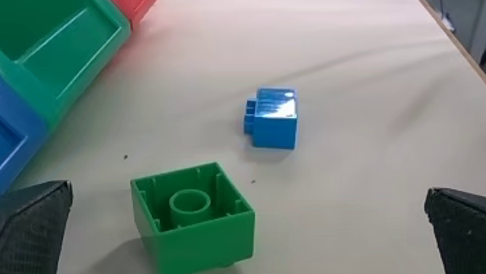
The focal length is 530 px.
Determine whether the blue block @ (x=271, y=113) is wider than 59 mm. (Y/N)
N.
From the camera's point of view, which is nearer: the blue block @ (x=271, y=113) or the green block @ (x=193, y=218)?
The green block.
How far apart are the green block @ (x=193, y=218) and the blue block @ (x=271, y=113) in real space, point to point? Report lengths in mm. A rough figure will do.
89 mm.
